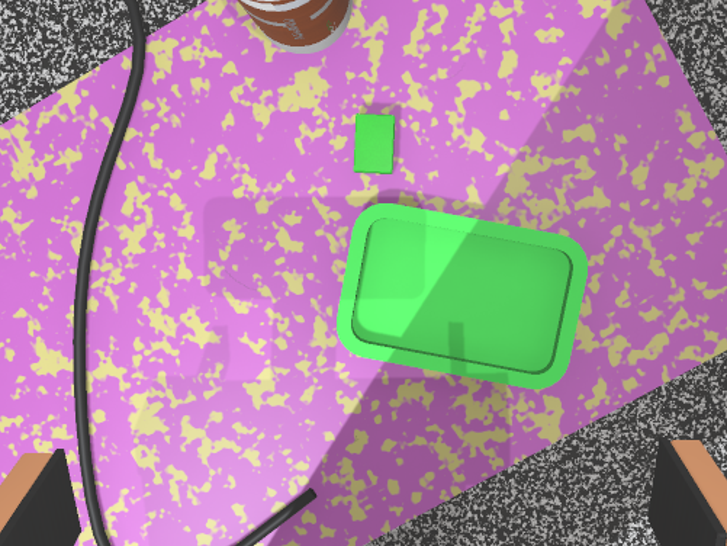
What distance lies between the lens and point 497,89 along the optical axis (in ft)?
1.170

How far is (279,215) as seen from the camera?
36.7 cm

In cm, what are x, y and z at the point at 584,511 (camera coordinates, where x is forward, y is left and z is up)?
(36.7, -10.7, -11.6)

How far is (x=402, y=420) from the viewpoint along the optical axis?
369 millimetres

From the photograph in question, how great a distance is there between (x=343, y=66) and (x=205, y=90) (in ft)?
0.216

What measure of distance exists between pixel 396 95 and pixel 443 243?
0.072 m

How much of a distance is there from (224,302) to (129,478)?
100mm

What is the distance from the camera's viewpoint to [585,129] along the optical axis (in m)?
0.355

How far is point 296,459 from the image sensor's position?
37.3 centimetres

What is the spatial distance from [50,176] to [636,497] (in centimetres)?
32.1

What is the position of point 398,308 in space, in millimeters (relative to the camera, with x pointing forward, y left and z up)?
(363, -17, -17)

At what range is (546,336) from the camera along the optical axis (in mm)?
359

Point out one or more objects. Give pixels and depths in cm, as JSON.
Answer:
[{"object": "tray", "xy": [462, 295], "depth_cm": 36.0}, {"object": "block", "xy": [375, 144], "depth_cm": 35.2}]

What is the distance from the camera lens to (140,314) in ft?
1.228

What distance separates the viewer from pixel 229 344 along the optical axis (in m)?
0.372
